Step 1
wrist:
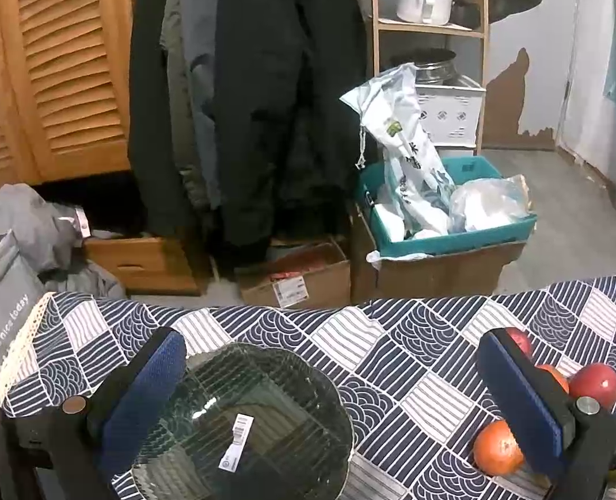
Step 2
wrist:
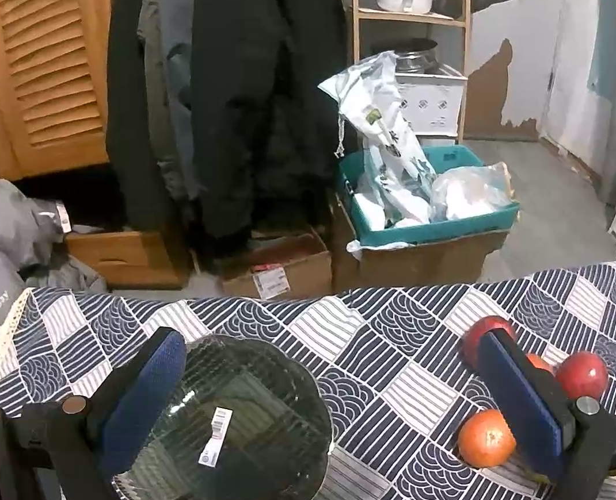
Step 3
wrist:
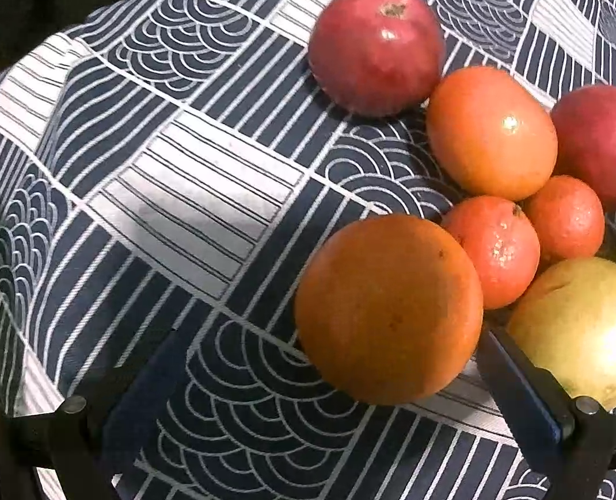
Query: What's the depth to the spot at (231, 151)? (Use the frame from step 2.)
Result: roughly 23.4 inches
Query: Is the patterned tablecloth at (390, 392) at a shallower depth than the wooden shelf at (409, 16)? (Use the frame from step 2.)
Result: yep
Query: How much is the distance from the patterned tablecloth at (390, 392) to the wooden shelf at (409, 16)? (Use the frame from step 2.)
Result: roughly 31.3 inches
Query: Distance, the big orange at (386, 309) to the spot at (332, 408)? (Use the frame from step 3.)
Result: roughly 2.4 inches
